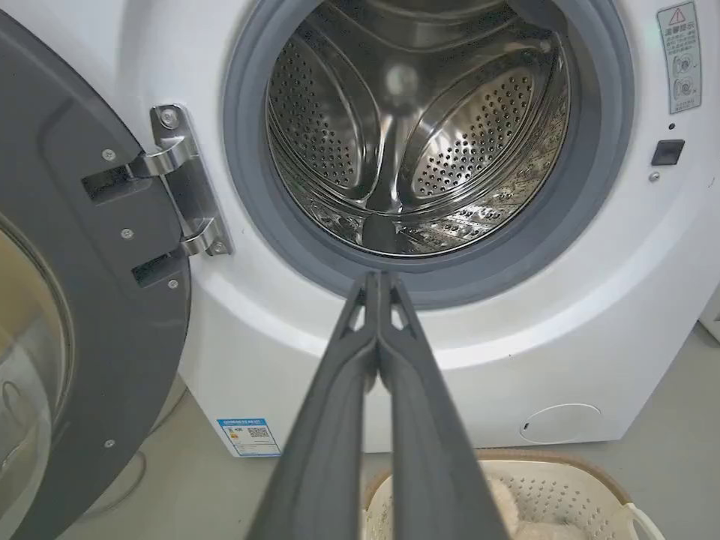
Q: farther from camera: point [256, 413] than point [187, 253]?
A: Yes
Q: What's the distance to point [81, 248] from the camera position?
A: 10.2 in
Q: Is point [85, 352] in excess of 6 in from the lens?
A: Yes
